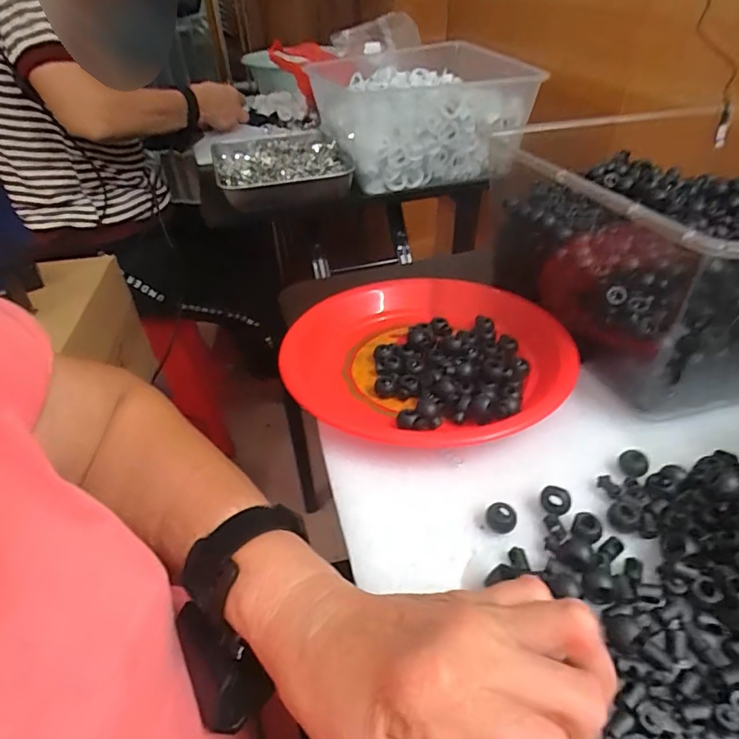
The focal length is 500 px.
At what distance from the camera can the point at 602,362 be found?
15.95 inches

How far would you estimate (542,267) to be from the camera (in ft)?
1.43

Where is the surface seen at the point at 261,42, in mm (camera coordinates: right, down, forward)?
(-280, -846, 1281)

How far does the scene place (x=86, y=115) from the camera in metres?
0.73

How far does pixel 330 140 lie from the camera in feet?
2.66

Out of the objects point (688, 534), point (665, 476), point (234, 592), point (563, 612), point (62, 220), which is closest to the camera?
point (563, 612)

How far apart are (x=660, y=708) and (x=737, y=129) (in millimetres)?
770

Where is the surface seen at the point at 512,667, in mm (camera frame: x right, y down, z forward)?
(54, 111, 185)

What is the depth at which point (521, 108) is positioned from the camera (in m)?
0.71

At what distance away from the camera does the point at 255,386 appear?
4.214ft

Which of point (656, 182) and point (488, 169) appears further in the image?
point (488, 169)

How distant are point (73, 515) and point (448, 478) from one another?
0.693ft

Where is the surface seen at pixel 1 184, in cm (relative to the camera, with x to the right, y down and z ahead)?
(-63.7, -32.0, 85.8)

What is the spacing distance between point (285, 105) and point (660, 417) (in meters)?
0.97

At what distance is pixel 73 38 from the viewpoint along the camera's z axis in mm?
832

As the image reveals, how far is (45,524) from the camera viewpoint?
19.6 centimetres

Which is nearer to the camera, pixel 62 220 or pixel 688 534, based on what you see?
pixel 688 534

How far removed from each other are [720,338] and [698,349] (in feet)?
0.05

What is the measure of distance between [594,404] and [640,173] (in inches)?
9.61

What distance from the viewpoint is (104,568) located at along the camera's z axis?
0.21 metres

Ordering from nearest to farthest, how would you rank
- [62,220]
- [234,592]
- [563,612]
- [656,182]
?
[563,612]
[234,592]
[656,182]
[62,220]

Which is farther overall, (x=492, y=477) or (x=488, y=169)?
(x=488, y=169)

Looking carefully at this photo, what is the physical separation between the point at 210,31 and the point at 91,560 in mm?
1317
